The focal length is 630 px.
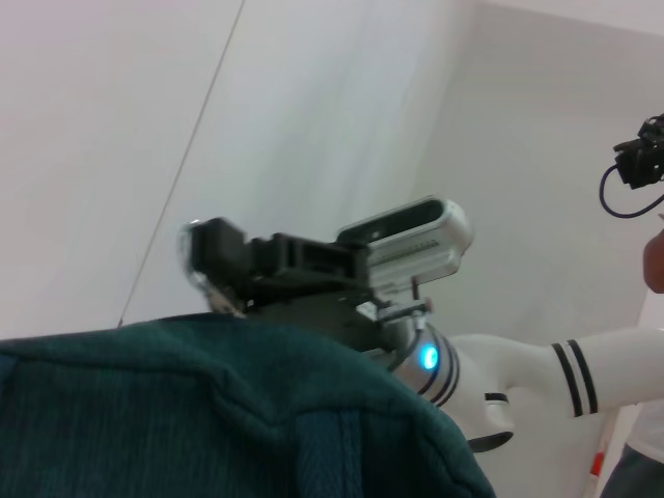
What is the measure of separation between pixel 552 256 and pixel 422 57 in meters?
0.68

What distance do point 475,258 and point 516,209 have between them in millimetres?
182

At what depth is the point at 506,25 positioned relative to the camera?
5.908ft

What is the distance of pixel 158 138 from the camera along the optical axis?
2.253 ft

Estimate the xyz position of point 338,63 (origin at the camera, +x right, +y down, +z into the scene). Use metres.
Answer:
(0.022, -0.318, 1.068)

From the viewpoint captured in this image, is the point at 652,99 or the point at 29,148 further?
the point at 652,99

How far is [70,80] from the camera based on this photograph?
0.55 metres

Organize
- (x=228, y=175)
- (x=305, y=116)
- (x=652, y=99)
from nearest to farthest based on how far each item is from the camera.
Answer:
(x=228, y=175)
(x=305, y=116)
(x=652, y=99)

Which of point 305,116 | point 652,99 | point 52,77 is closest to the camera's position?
point 52,77

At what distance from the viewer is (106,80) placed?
59.0 centimetres

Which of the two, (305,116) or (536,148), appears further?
(536,148)

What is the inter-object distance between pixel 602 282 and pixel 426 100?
69.6 cm

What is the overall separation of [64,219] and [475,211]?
1408mm

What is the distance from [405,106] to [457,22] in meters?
0.37

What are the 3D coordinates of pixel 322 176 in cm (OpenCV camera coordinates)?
(-0.6, -13.9, 115.9)

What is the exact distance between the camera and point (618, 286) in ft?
5.69

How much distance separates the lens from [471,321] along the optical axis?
70.85 inches

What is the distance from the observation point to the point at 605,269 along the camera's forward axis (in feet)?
5.74

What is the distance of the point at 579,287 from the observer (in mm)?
1764

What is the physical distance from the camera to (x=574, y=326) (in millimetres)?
1758

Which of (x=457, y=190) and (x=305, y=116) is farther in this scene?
(x=457, y=190)

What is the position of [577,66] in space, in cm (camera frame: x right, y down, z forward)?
(68.9, -50.9, 174.7)

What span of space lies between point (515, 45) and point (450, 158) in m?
0.36
